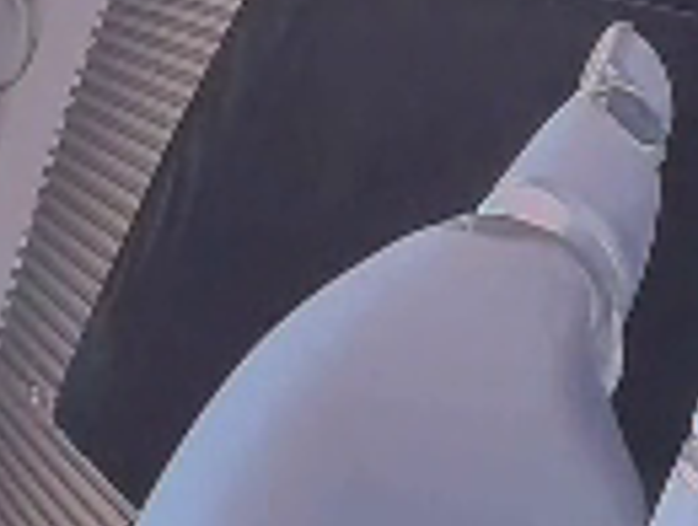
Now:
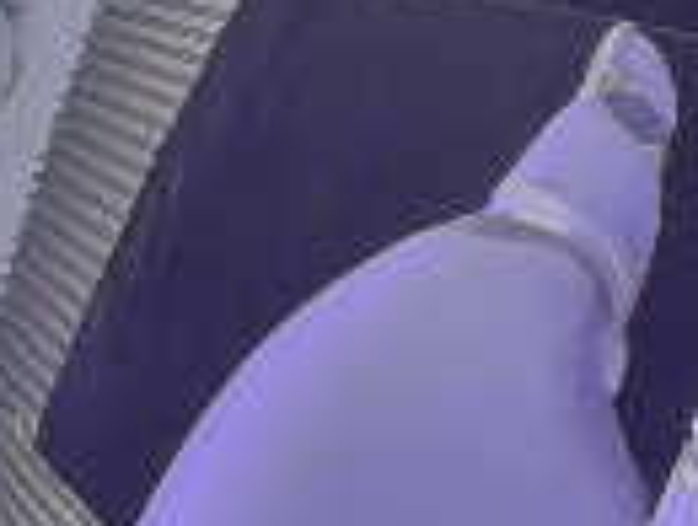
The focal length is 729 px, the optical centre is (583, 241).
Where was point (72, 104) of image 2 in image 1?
[88, 80]
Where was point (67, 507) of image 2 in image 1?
[83, 478]
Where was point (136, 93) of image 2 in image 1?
[155, 70]
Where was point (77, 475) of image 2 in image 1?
[94, 446]
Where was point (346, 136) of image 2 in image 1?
[362, 114]
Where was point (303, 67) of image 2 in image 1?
[319, 45]
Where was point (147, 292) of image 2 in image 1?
[164, 266]
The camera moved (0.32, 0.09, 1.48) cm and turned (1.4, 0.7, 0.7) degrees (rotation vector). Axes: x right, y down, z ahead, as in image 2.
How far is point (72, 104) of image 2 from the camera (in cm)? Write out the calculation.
In image 1: (88, 80)
Lens distortion: too large to triangulate
Estimated depth ≈ 127.0 cm
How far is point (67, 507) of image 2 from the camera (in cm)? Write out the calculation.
In image 1: (83, 478)
Lens distortion: too large to triangulate
Estimated depth ≈ 102.1 cm
